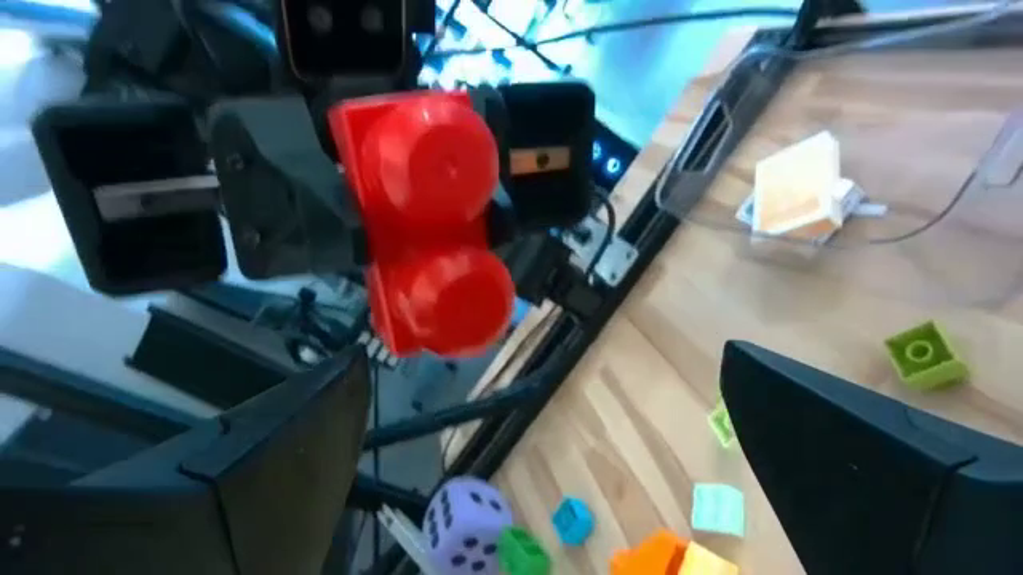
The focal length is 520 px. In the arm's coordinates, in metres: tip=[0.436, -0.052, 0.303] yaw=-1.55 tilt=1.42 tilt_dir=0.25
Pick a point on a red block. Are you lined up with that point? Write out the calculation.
Red block: at (424, 216)
Going straight down, the gripper lands: below the picture
Error right in the picture: about 0.005 m
Error up in the picture: about 0.022 m
Picture right, in the arm's axes = (cos(yaw), sin(yaw)) = (cos(-1.55), sin(-1.55)) = (0.021, -1.000)
Picture up, in the arm's axes = (-sin(yaw), cos(yaw)) = (1.000, 0.021)
Move = error right * picture right + error up * picture up = 0.005 * (0.021, -1.000) + 0.022 * (1.000, 0.021) = (0.022, -0.005) m
New position = tip + move = (0.436, -0.052) + (0.022, -0.005) = (0.458, -0.057) m
Distance to move = sqrt(0.022^2 + (-0.005)^2) = 0.023 m
Lined up (within 0.02 m)? 0.023 >= 0.02, so no
